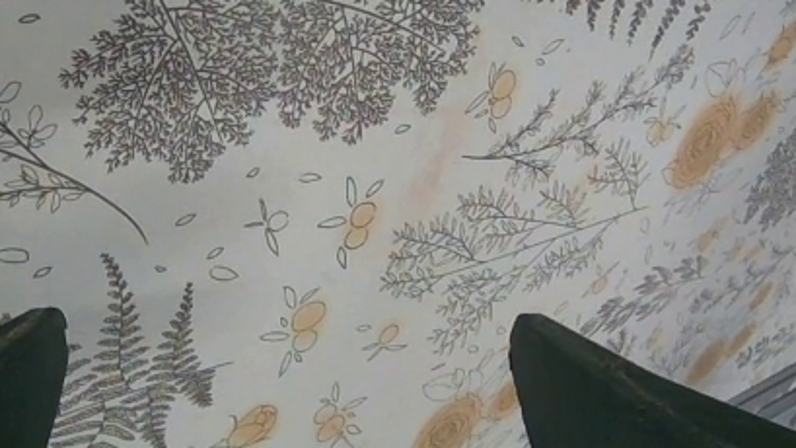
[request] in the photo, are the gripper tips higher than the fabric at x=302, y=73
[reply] no
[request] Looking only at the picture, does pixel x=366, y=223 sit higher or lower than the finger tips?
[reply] higher
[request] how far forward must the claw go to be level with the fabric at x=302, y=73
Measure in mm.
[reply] approx. 73 mm
